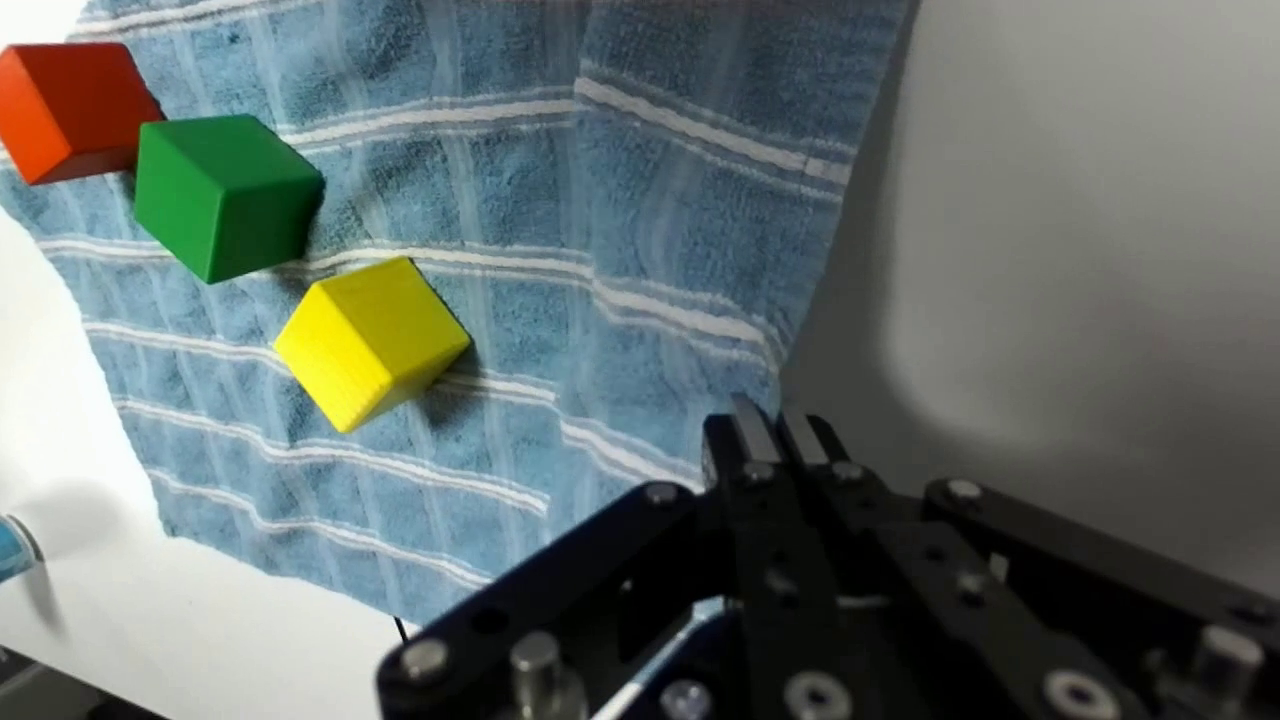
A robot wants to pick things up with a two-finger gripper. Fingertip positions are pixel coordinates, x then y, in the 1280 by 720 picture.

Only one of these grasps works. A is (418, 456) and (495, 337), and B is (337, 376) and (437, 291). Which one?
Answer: B

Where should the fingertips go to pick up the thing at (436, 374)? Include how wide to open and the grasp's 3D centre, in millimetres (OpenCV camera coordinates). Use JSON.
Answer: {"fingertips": [[325, 273], [440, 403]], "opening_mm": 77, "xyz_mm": [-108, -9, 301]}

